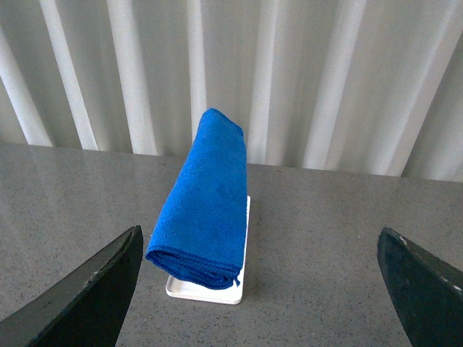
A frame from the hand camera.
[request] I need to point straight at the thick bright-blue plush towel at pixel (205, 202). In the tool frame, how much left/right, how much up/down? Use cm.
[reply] 3.8 centimeters left / 12.5 centimeters down.
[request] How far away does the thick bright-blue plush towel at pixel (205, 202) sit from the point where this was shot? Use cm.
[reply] Around 33.8 centimeters.
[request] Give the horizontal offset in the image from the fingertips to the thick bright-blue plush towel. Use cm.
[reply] 3.8 centimeters left.
